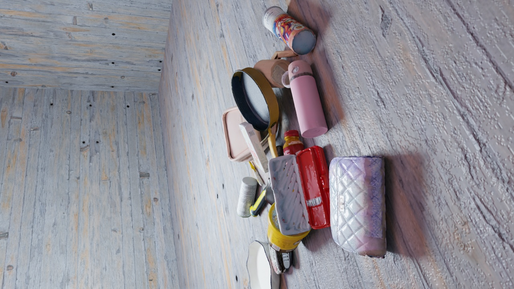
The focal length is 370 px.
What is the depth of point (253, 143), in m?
1.118
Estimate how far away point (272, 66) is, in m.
1.023
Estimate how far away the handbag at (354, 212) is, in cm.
74.2
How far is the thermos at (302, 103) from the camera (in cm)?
93.5
